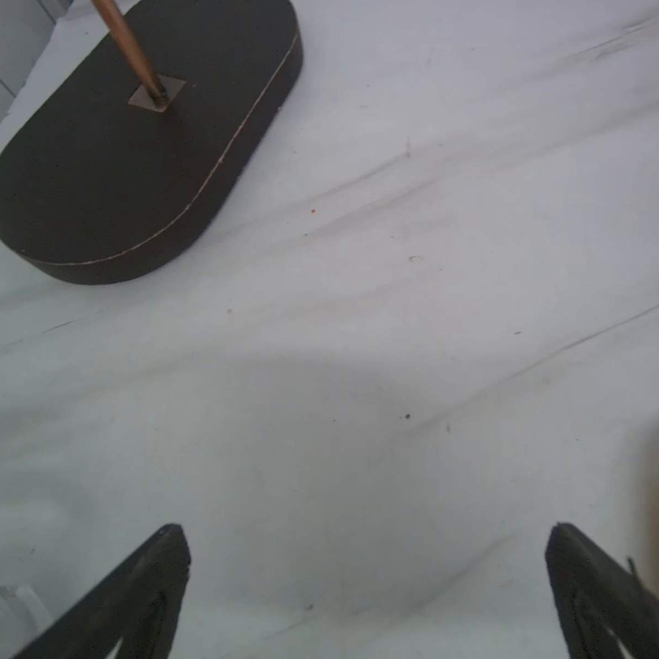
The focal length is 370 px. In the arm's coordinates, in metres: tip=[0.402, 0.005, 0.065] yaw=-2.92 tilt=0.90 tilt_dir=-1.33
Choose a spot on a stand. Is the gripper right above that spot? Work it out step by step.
Stand: at (132, 154)
Where the gripper would land: (361, 532)
Offset right in the image ≈ -0.116 m
Offset up in the image ≈ 0.162 m
Image right, in the arm's axes = (cos(yaw), sin(yaw)) = (cos(-2.92), sin(-2.92)) = (-0.976, -0.220)
Image up, in the arm's axes = (-sin(yaw), cos(yaw)) = (0.220, -0.976)
Move = offset right × image right + offset up × image up = -0.116 × (-0.976, -0.220) + 0.162 × (0.220, -0.976) = (0.149, -0.133) m
Goal = tip + move = (0.402, 0.005) + (0.149, -0.133) = (0.551, -0.128) m
Length of the move = √(0.149² + (-0.133)²) = 0.200 m
Lined up (within 0.02 m)? 0.200 ≥ 0.02, so no
